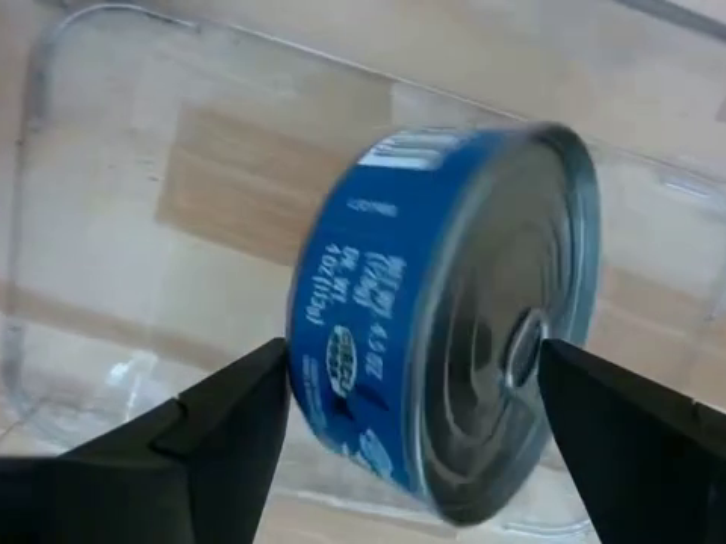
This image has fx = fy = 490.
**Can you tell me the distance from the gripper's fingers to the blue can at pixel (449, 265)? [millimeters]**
~33 mm

